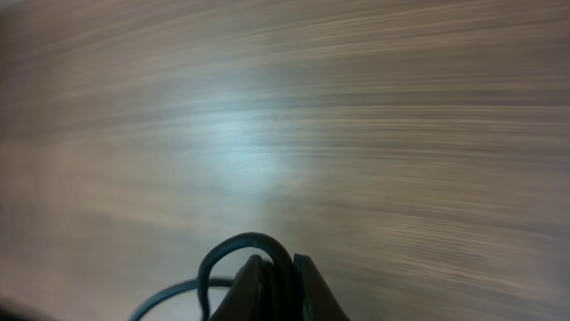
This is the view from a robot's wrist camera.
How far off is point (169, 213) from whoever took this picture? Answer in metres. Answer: Approx. 0.382 m
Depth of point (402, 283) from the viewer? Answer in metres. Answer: Approx. 0.265 m
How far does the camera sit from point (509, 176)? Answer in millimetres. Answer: Approx. 240 mm
